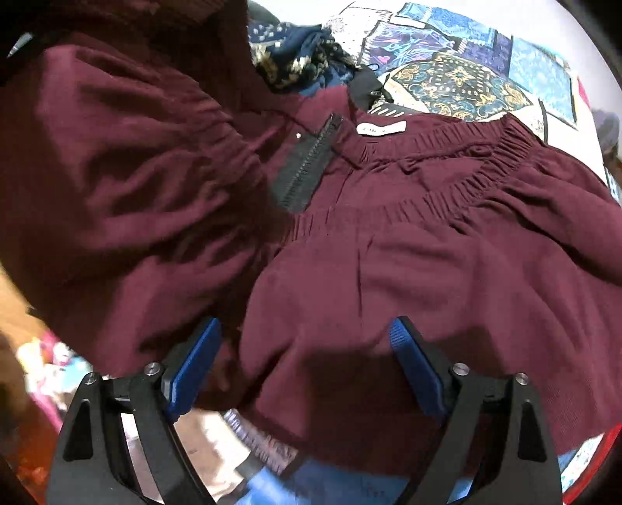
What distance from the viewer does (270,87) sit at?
0.203m

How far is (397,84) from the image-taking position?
24.2cm

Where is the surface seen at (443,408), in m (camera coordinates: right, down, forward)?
(0.043, 0.046, 0.053)

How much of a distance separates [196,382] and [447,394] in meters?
0.087

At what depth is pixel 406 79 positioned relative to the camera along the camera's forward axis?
233 mm

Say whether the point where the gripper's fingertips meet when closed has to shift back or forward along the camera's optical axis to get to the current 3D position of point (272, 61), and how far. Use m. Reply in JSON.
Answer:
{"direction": "forward", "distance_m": 0.044}

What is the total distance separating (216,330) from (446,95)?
0.322 m

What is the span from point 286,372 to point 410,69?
1.232ft

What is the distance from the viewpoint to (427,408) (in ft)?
0.202

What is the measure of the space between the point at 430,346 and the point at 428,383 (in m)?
0.018

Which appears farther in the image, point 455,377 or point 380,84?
point 380,84

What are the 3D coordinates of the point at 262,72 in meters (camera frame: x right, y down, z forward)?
(-0.040, -0.183, 0.184)

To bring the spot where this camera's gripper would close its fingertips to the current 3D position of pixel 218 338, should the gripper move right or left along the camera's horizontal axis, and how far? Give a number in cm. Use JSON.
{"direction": "left", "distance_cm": 4.0}

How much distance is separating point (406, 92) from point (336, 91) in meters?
0.108

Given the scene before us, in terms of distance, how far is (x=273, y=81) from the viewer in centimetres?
19.6

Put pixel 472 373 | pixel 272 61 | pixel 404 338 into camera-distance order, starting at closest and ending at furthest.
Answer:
pixel 472 373 → pixel 404 338 → pixel 272 61

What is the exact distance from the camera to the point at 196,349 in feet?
0.267

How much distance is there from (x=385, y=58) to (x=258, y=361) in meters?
0.518

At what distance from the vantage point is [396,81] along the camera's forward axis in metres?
0.245

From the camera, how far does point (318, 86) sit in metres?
0.205

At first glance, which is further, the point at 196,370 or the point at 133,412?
the point at 196,370

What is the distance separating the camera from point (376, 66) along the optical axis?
1.084 feet

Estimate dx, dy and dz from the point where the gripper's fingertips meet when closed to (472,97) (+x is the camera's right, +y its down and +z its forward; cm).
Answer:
(19.4, -22.1, 4.8)

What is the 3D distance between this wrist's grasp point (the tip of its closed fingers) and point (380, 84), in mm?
321

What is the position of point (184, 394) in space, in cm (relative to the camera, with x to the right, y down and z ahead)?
(-3.9, 4.6, 6.3)

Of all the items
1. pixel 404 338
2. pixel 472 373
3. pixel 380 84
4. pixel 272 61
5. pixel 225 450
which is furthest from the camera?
pixel 380 84

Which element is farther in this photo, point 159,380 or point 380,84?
point 380,84
